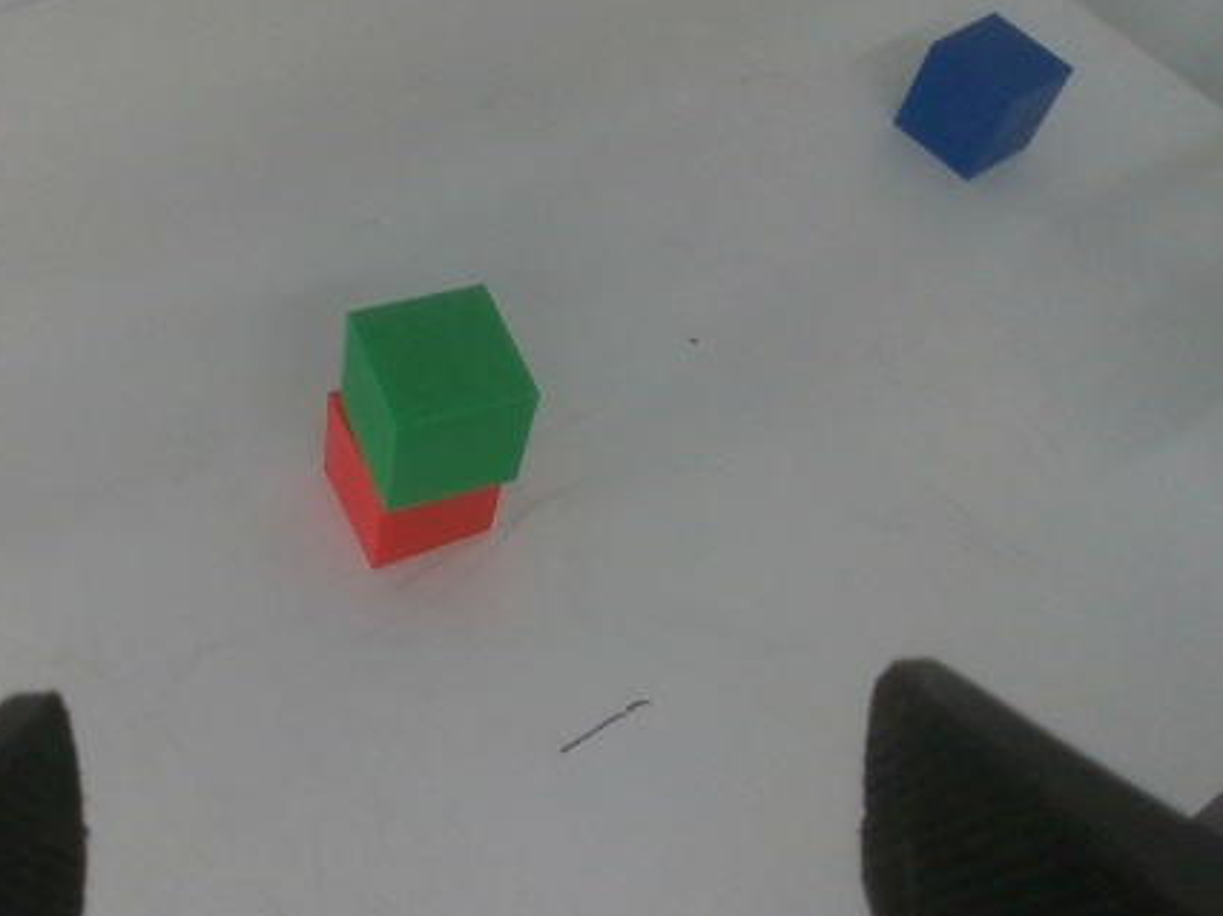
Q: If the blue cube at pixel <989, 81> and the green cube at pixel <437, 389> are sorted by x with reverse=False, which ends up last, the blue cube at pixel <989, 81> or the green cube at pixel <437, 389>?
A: The blue cube
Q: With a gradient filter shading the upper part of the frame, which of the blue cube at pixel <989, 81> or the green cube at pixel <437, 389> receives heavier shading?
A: The blue cube
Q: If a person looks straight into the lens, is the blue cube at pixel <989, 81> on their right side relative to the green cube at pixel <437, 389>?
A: No
